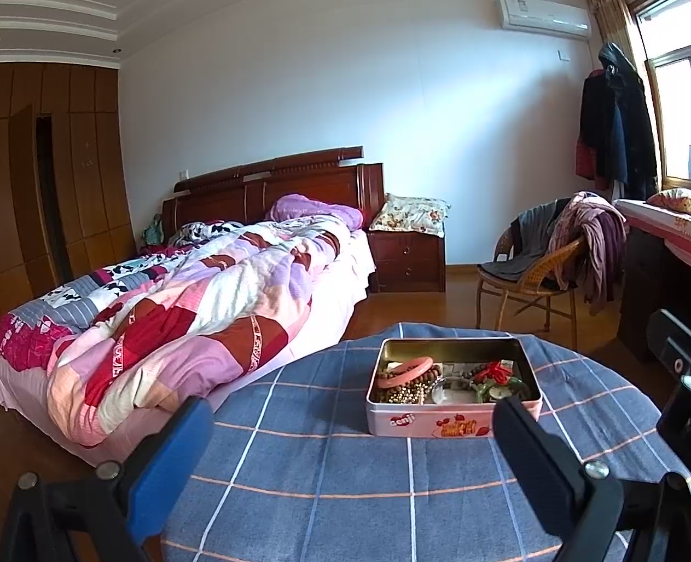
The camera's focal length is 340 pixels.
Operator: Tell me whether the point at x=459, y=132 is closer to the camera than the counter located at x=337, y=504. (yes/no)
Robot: No
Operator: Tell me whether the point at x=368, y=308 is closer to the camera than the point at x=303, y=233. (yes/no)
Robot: No
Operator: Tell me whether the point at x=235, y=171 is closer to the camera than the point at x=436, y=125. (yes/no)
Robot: No
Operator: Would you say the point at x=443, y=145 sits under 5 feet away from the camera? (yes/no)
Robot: No
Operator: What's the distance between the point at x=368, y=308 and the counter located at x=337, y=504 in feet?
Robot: 6.1 feet
